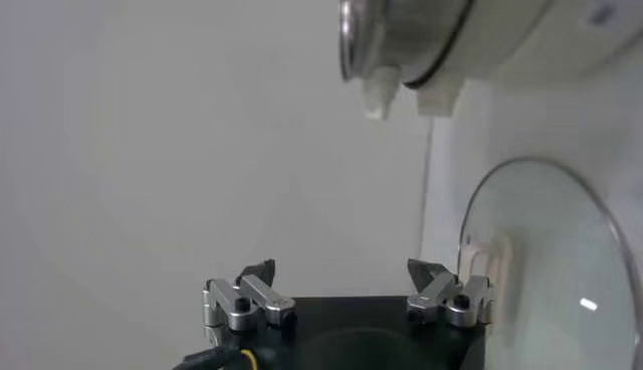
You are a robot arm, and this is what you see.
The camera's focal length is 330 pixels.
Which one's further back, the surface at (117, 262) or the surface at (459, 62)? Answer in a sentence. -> The surface at (117, 262) is the farther one.
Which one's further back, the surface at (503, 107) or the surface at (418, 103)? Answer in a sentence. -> The surface at (503, 107) is the farther one.
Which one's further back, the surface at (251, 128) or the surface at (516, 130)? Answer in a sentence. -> The surface at (251, 128) is the farther one.
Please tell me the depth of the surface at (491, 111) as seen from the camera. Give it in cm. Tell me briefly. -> About 46.6 cm.
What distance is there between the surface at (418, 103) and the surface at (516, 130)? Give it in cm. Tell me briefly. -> Around 14.5 cm, point to point.
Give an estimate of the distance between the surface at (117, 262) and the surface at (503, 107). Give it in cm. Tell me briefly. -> Best guess: 77.7 cm.
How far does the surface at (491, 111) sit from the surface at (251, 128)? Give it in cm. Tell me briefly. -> roughly 43.4 cm
